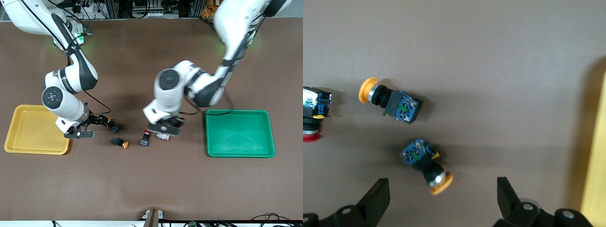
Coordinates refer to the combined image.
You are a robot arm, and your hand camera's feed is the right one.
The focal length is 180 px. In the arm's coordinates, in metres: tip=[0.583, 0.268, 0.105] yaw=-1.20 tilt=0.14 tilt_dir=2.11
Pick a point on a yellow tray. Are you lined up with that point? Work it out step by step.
Yellow tray: pixel (594, 156)
Spot straight below the gripper: (457, 144)
Gap right in the image: about 0.172 m
Gap up in the image: about -0.002 m
Image right, in the arm's axes = (cos(yaw), sin(yaw)) = (cos(-1.20), sin(-1.20)) = (0.362, -0.932)
Image up, in the arm's axes = (-sin(yaw), cos(yaw)) = (0.932, 0.362)
Move = gap right * image right + gap up * image up = 0.172 * (0.362, -0.932) + (-0.002) * (0.932, 0.362) = (0.060, -0.161) m
Goal = tip + move = (0.583, 0.268) + (0.060, -0.161) = (0.643, 0.107) m
Length of the move = sqrt(0.060^2 + (-0.161)^2) = 0.172 m
Lined up (within 0.02 m)? 0.172 >= 0.02, so no
